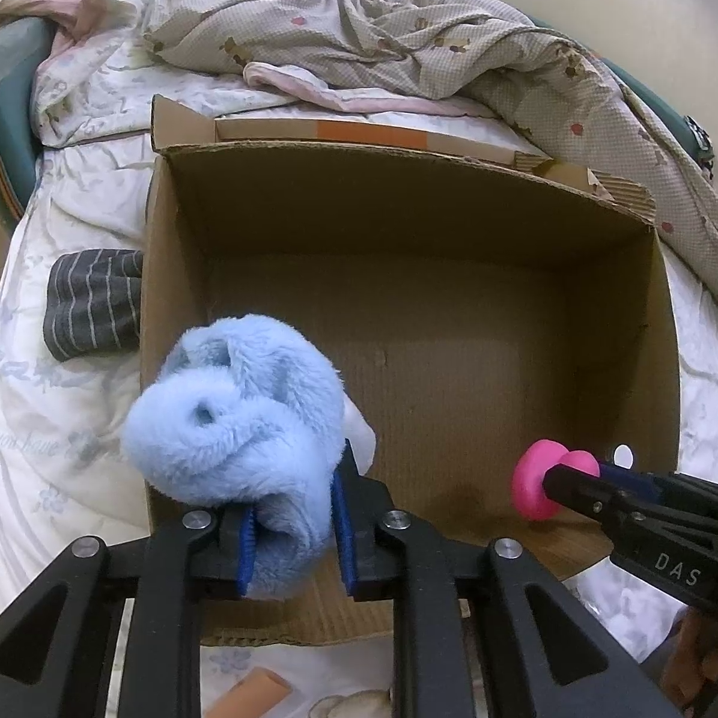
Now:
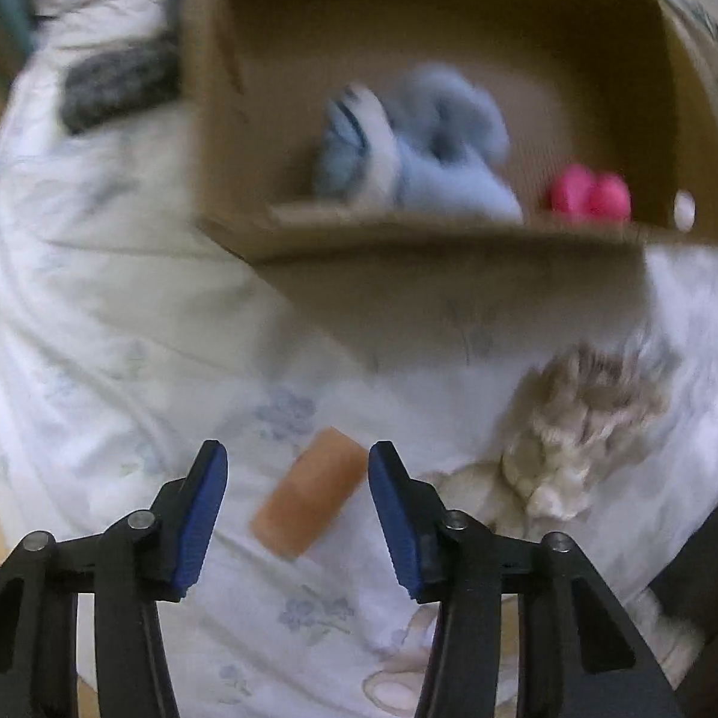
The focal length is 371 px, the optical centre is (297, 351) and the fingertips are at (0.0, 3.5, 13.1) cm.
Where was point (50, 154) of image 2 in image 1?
[39, 373]
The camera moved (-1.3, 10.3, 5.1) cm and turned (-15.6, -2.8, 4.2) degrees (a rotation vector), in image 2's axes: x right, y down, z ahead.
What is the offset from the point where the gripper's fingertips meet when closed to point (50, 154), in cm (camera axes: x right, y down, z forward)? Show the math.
Same point in image 1: (39, 373)
Lens distortion: too large to triangulate
Depth by eye ≈ 18.6 cm
Right of the camera ≈ -17.0 cm
Down from the camera ≈ -13.6 cm
Offset = (right, down, depth) - fingertips = (-17.0, -13.6, 18.6) - (0.0, 3.5, 13.1) = (-17.0, -17.1, 5.5) cm
Between the fingers? no
